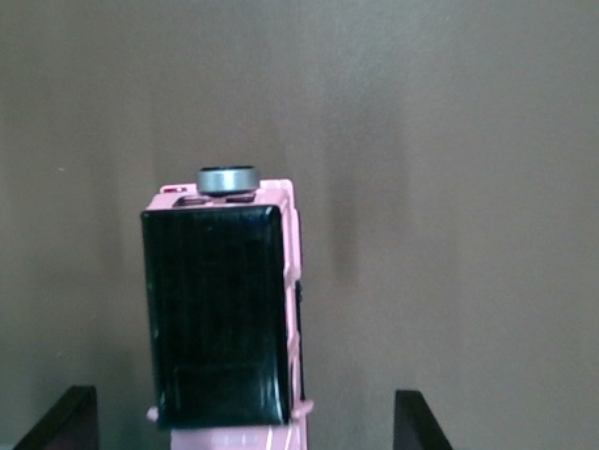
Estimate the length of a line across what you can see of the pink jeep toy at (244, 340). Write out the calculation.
Actual size ≈ 4.0 cm
Opposite edges: (152, 344), (299, 339)
Size in the image = √((299 - 152)² + (344 - 339)²) = 147 px
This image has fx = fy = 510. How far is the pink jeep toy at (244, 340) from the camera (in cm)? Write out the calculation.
Depth = focal length × actual size / size in the image = 510 × 4.0 / 147 = 13.9 cm
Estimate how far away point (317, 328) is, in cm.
20.6
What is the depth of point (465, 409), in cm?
20.9
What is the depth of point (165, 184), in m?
0.201
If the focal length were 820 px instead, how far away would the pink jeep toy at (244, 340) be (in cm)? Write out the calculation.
Depth = focal length × actual size / size in the image = 820 × 4.0 / 147 = 22.3 cm
